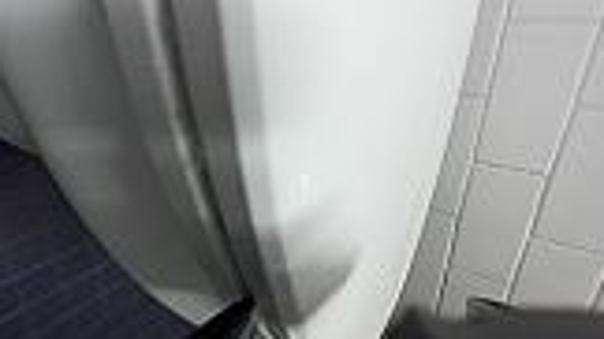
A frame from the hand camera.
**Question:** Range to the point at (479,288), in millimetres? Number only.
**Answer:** 437

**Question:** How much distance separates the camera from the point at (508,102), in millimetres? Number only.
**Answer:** 364

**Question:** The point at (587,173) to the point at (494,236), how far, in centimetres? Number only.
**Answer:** 12

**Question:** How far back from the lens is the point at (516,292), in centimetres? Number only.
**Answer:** 42

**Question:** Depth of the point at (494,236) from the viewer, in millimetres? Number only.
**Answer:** 410

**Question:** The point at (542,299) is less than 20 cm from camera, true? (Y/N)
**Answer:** N

